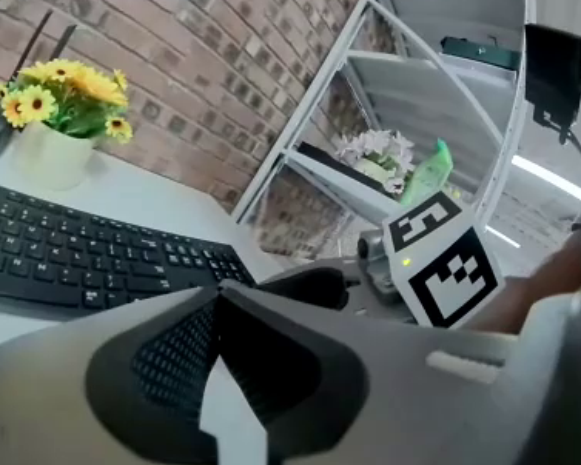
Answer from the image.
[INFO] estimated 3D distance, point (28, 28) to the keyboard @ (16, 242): 45.6 cm
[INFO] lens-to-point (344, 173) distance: 68.8 cm
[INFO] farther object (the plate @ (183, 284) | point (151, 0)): No plate in view
